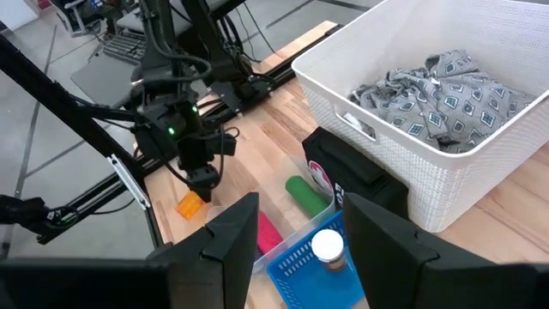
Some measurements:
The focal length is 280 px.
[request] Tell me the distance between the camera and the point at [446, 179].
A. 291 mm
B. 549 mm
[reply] A.
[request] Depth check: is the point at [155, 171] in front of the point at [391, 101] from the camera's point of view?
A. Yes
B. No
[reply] B.
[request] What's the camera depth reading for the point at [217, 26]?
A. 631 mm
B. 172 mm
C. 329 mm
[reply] A.
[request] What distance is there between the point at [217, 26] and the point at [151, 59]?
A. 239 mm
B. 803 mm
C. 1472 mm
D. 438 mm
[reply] A.
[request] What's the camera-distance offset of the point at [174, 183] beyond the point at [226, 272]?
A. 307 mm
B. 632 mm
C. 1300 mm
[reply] B.
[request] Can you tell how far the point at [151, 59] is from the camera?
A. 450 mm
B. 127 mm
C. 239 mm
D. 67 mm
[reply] A.
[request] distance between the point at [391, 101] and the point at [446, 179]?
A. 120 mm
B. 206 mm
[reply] B.
